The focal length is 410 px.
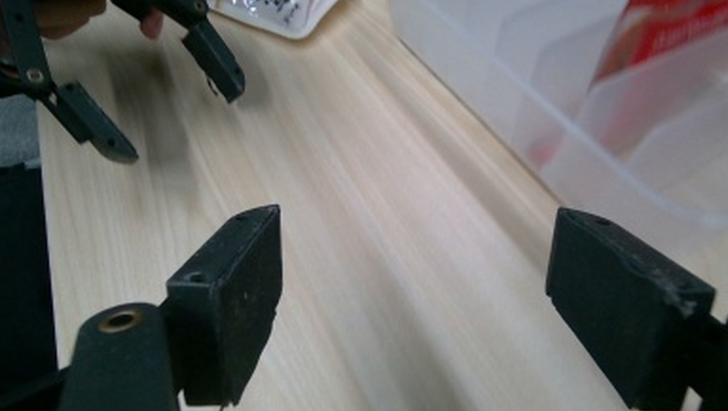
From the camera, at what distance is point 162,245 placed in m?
0.201

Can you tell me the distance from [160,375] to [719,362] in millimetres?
79

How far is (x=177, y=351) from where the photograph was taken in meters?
0.069

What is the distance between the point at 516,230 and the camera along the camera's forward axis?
0.186 meters

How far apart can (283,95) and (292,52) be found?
0.042 metres

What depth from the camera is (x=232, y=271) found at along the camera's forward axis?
0.071 m

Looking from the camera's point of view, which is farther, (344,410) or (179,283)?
(344,410)

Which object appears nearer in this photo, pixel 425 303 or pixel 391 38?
pixel 425 303

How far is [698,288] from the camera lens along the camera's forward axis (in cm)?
6.4

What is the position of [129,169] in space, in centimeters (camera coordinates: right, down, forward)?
(-13.0, -2.0, 23.1)

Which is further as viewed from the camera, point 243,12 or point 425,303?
point 243,12

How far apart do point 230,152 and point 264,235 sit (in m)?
0.158

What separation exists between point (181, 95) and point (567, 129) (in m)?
0.226

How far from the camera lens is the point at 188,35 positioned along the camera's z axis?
219mm

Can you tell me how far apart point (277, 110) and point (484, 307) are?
161mm

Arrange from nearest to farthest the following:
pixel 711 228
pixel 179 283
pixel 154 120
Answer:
pixel 179 283
pixel 711 228
pixel 154 120

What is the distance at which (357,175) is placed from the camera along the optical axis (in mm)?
213

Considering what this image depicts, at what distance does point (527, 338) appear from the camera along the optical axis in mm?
160

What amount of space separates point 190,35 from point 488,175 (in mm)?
172

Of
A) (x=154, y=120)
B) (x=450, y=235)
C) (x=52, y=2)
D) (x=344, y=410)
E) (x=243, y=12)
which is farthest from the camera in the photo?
(x=243, y=12)

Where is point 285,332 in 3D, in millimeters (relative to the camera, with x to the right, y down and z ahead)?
(-32, 52, 171)

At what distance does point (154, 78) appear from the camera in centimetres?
27.5

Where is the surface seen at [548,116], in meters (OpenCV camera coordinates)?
(0.073, -0.035, 0.160)
